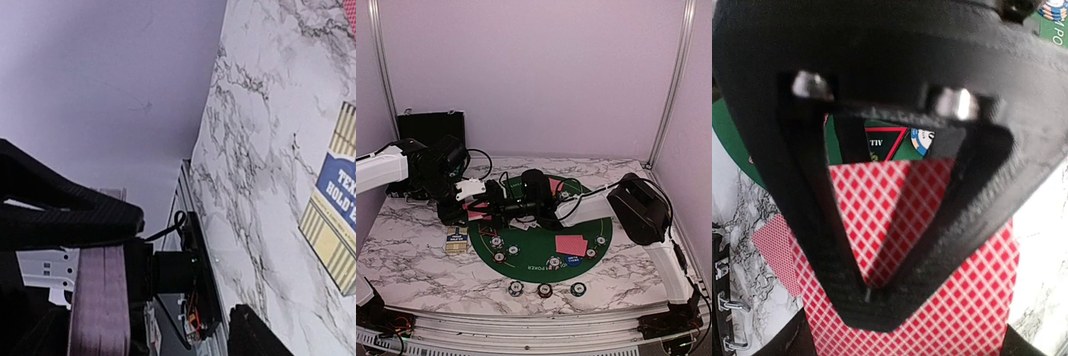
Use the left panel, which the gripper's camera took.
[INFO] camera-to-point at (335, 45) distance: 20.9 centimeters
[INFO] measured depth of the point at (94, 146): 58.6 centimeters
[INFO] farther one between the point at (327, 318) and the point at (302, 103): the point at (302, 103)
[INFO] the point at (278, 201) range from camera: 28.6 centimeters
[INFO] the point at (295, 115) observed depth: 26.5 centimeters
